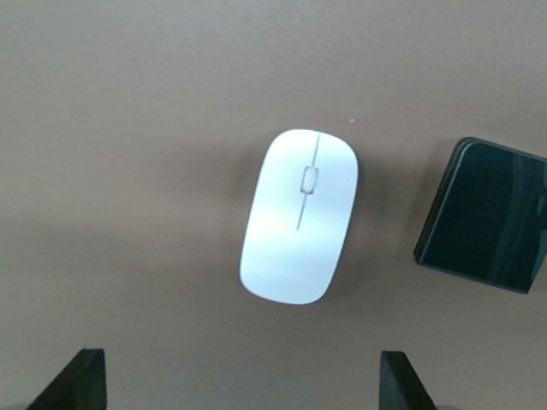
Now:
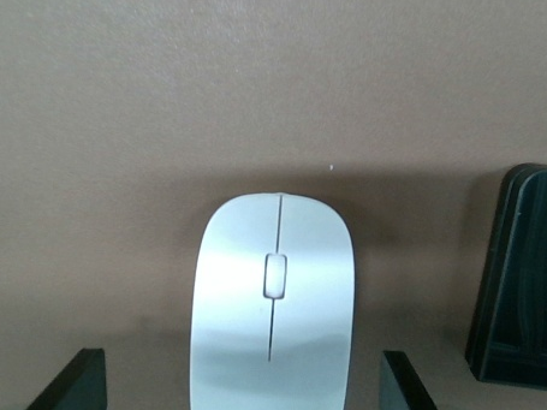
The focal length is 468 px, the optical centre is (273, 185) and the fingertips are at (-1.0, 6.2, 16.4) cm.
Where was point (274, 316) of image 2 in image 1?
[305, 204]
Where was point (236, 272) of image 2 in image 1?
[285, 174]
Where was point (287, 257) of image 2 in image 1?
[319, 170]
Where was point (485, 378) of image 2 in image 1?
[423, 262]
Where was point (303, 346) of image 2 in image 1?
[319, 224]
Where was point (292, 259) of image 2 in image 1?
[322, 171]
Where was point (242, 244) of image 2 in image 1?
[291, 158]
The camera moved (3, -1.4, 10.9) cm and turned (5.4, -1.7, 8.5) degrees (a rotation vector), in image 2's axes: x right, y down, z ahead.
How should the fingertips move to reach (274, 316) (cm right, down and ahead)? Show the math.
Same point in image 1: (305, 204)
Lens distortion: small
Without the rotation = (305, 204) rotated by (-5.4, 1.7, -8.5) degrees = (325, 242)
Parallax in y = 242 - 316 = -74 px
Pixels from centre = 242 - 185 = 57 px
Depth = (focal length × move down - pixels from centre × move ahead) / parallax = (468 × (-1.4) - 57 × 10.9) / (-74) = (-655.2 - 621.3) / (-74) = -1276.5 / (-74) = 17.2 cm
Right of the camera = (x - centre x) × depth / focal length = (274 - 273) × 17.2 / 468 = 0.0 cm
Down from the camera = (y - centre y) × depth / focal length = (316 - 185) × 17.2 / 468 = 4.8 cm
Offset = (right, down, depth) - fingertips = (0.0, 4.8, 17.2) - (-1.0, 6.2, 16.4) = (1.0, -1.4, 0.8) cm
Would the fingertips close on that exact spot? maybe
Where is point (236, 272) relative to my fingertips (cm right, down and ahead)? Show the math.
Same point in image 1: (285, 174)
Lens distortion: small
Without the rotation = (285, 174) rotated by (-5.4, 1.7, -8.5) degrees = (300, 215)
Parallax in x = 300 - 236 = 64 px
Pixels from centre = 300 - 273 = 27 px
Depth = (focal length × move right - pixels from centre × move ahead) / parallax = (468 × 3 - 27 × 10.9) / 64 = (1404 - 294.3) / 64 = 1109.7 / 64 = 17.3 cm
Right of the camera = (x - centre x) × depth / focal length = (236 - 273) × 17.3 / 468 = -1.4 cm
Down from the camera = (y - centre y) × depth / focal length = (272 - 185) × 17.3 / 468 = 3.2 cm
Offset = (right, down, depth) - fingertips = (-1.4, 3.2, 17.3) - (-1.0, 6.2, 16.4) = (-0.4, -3.0, 0.9) cm
Would the fingertips close on that exact spot? no
